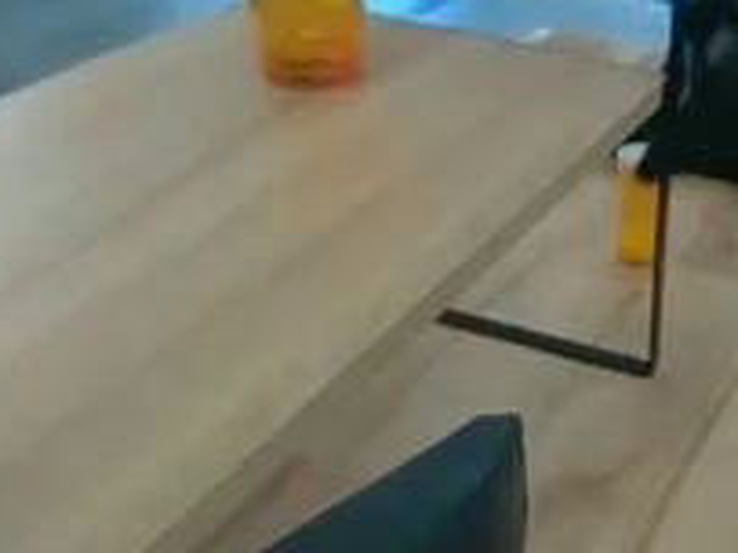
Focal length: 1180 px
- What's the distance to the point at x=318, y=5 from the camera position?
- 0.460 m
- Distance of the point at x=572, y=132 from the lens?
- 0.425 m
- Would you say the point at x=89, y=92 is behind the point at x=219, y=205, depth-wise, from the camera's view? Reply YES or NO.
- YES
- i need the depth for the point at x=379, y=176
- 0.401 m
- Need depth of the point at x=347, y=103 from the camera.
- 0.453 m
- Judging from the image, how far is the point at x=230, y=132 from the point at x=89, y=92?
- 0.065 m
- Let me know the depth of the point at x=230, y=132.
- 0.434 m
